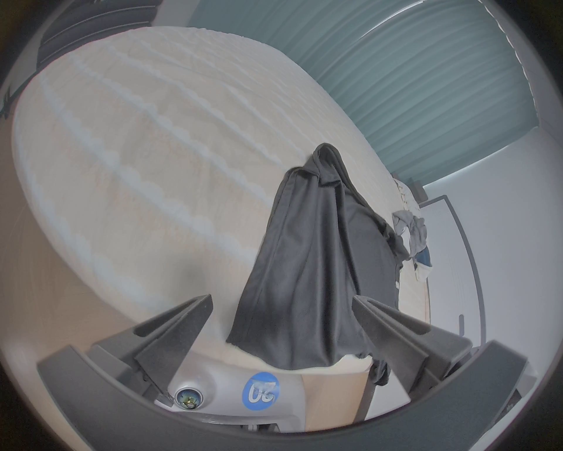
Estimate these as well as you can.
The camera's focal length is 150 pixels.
[request] How far back from the lens is the point at (402,218) in cm?
[reply] 58.8cm
[request] Looking at this photo, what's the depth of the point at (263,94) in cm?
[reply] 27.6cm
[request] Estimate the distance between the camera and the point at (160,204). Answer in cm.
[reply] 11.1cm
[request] how far behind the point at (240,264), depth-wise, is the point at (241,139) in cm?
[reply] 5.4cm
[request] What's the 3D distance the point at (241,139) to the point at (212,346) in cm?
[reply] 24.2cm
[request] Does the point at (212,346) lie farther from the camera than the point at (337,151)? Answer yes or no.
[reply] no
[request] How far off is the point at (337,151) from the point at (240,264) in cm?
[reply] 27.7cm
[request] Give the 3D distance separating the point at (263,94) and the point at (402,218). Answer in cm.
[reply] 72.8cm
